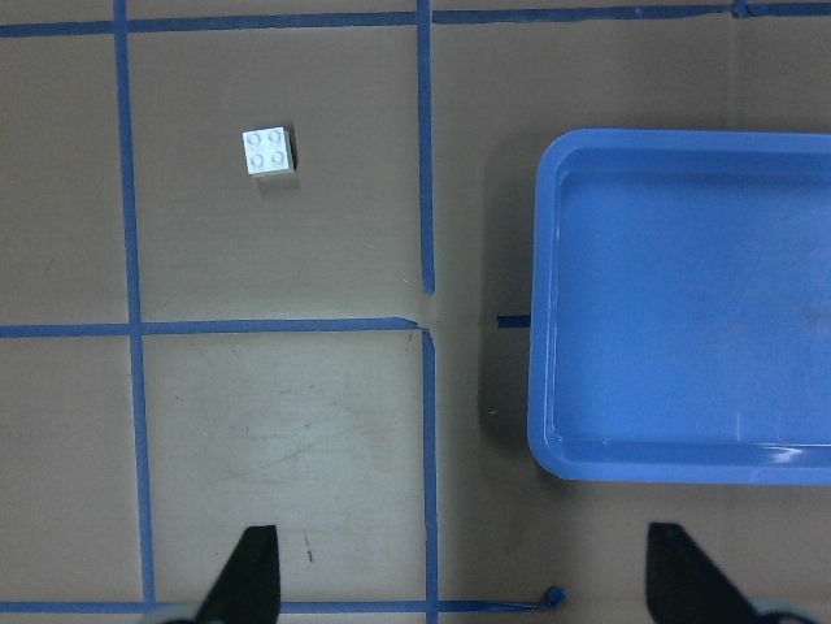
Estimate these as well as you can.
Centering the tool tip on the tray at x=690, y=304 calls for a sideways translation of 20 cm right.
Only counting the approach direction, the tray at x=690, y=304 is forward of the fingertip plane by 32 cm.
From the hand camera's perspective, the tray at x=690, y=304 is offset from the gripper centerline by 3 cm up.
